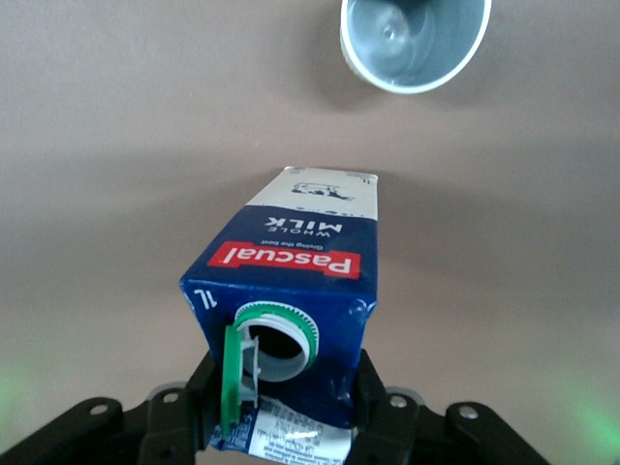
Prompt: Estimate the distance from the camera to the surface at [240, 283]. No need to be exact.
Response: approx. 12 centimeters

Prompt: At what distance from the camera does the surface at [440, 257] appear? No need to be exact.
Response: approx. 37 centimeters

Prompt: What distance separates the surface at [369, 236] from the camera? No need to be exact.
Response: approx. 16 centimeters

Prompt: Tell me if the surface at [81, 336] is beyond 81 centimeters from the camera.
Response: no

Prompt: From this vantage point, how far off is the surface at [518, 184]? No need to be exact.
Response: approx. 34 centimeters

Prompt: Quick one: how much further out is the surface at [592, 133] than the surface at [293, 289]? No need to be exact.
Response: approx. 20 centimeters

